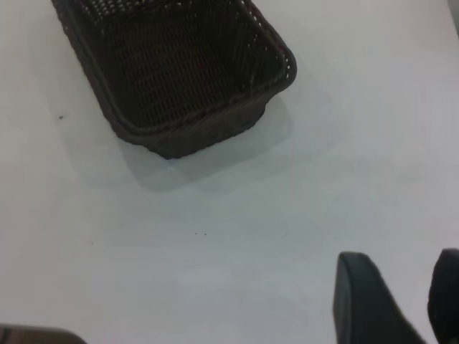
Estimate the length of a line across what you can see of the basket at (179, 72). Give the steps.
True size ≈ 20.3 cm
Opposite edges: (87, 79), (295, 79)
Apparent size = 295 - 87 = 208 px
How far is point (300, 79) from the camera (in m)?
0.57
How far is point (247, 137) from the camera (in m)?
0.52
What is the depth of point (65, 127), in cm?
52.8
